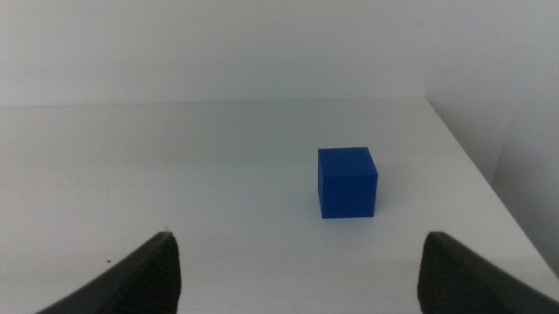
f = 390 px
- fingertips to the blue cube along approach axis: 23 centimetres
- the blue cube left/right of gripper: right
